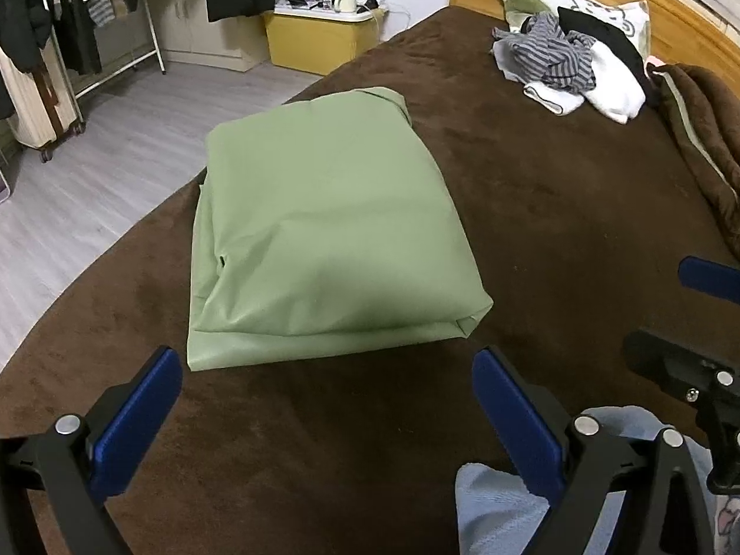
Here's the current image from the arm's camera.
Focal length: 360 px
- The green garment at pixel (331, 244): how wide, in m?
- ~0.255 m
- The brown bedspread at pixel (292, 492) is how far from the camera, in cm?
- ~22.3 cm
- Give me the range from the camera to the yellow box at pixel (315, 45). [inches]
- ~58.1 in
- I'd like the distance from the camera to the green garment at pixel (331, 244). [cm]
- ~29.0 cm
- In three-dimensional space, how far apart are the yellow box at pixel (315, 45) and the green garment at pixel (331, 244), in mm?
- ~1501 mm
